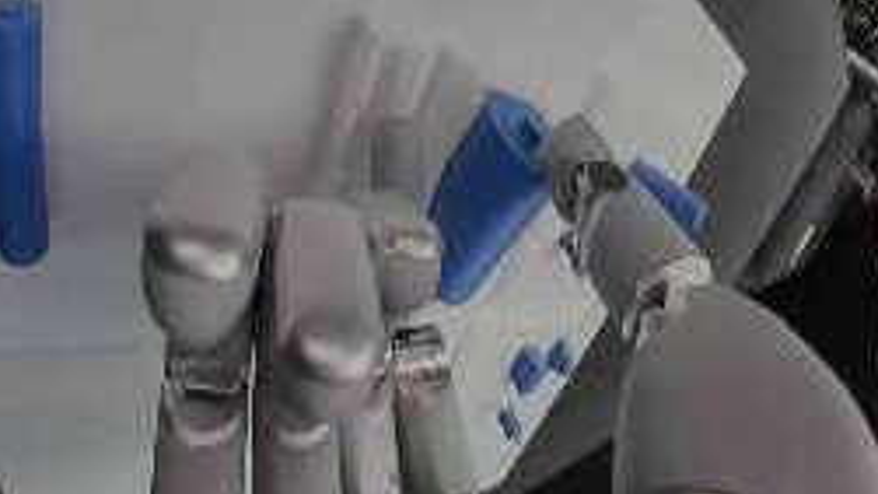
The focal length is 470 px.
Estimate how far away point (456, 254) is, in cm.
16.7
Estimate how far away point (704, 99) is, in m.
0.268
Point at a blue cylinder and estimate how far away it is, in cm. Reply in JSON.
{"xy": [487, 194], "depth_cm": 15.6}
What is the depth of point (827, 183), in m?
1.315
